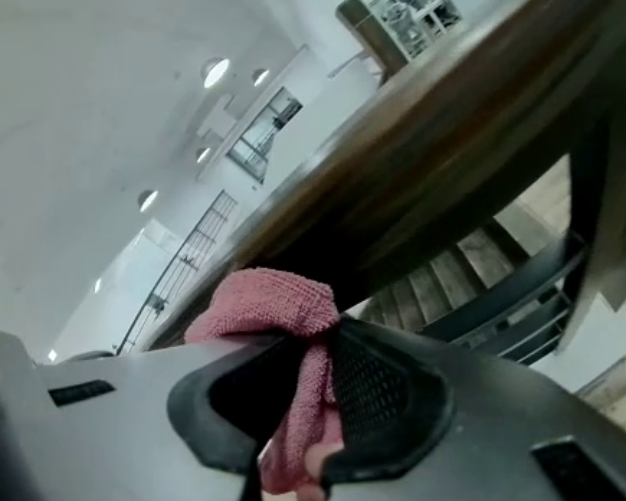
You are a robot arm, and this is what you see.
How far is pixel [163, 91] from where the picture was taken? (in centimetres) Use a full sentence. Along the camera's viewing axis, pixel [163, 91] is 346.0 cm out.
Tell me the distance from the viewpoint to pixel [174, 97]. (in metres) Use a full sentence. Pixel [174, 97] lies at roughly 3.967 m from the camera.
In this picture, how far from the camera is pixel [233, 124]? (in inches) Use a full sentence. The estimated depth of pixel [233, 124] from the camera is 216.2 in.
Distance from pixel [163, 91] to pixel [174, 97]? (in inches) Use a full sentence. The direct distance between pixel [174, 97] and pixel [163, 91] works out to 21.9 in.
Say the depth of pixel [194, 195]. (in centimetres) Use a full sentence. From where the picture was taken, pixel [194, 195] is about 748.0 cm away.
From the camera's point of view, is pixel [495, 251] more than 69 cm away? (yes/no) Yes
